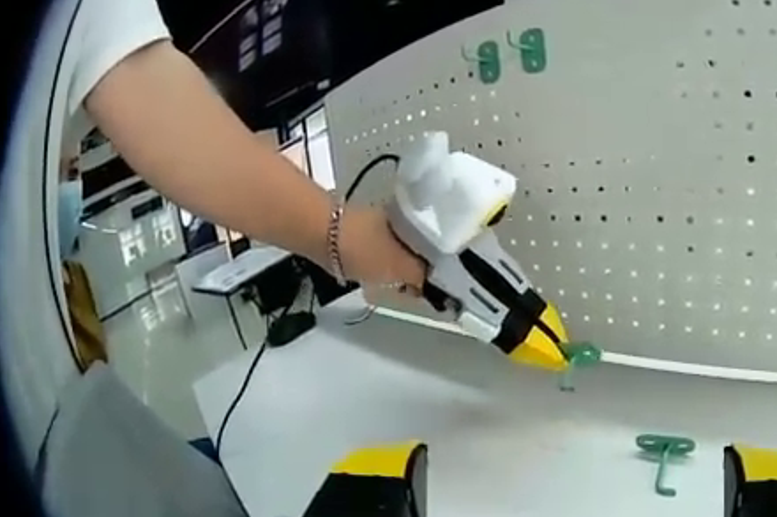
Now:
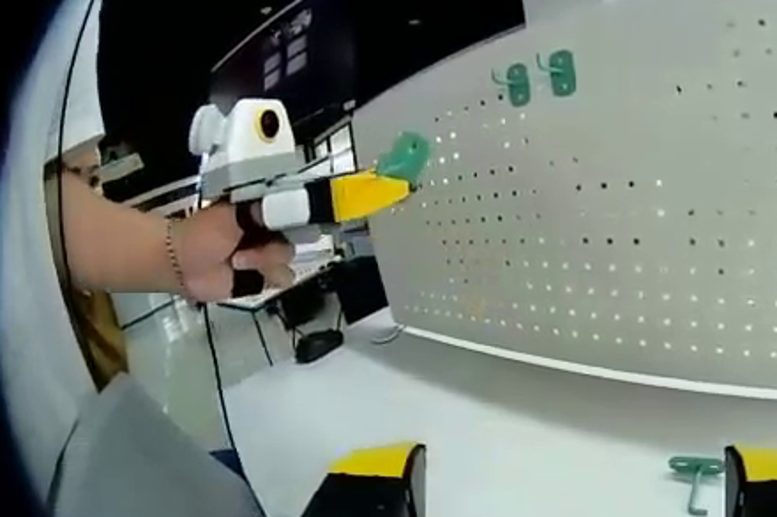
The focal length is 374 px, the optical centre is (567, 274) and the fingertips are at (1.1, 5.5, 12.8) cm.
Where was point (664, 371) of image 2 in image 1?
[632, 349]
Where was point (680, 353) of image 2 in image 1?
[648, 332]
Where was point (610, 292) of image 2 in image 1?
[577, 269]
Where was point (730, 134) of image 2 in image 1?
[701, 113]
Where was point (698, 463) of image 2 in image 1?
[665, 441]
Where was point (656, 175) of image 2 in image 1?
[625, 153]
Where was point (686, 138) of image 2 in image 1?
[655, 116]
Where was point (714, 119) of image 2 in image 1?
[685, 97]
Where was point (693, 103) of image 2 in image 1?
[664, 81]
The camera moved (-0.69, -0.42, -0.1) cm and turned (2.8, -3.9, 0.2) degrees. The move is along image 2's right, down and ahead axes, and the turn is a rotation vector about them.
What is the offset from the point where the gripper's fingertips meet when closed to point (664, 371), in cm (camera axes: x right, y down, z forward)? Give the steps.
Same point in image 1: (632, 349)
Lens distortion: small
Without the rotation = (632, 349) rotated by (-2.8, 3.9, -0.2) degrees = (660, 369)
Parallax in x = 660 - 664 = -4 px, too small to triangulate
Depth by eye ≈ 36.1 cm
Right of the camera ≈ 9.8 cm
Down from the camera ≈ 9.9 cm
From the fingertips = (right, down, depth) - fingertips = (9.8, 9.9, 36.1) - (1.1, 5.5, 12.8) = (8.7, 4.4, 23.3) cm
Between the fingers? no
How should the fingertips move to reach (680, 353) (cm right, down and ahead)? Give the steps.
Same point in image 1: (648, 332)
Lens distortion: small
Without the rotation = (648, 332) rotated by (-2.8, 3.9, -0.2) degrees = (676, 352)
Parallax in x = 676 - 680 = -4 px, too small to triangulate
Depth by eye ≈ 34.6 cm
Right of the camera ≈ 11.0 cm
Down from the camera ≈ 7.7 cm
From the fingertips = (right, down, depth) - fingertips = (11.0, 7.7, 34.6) - (1.1, 5.5, 12.8) = (9.9, 2.2, 21.8) cm
Between the fingers? no
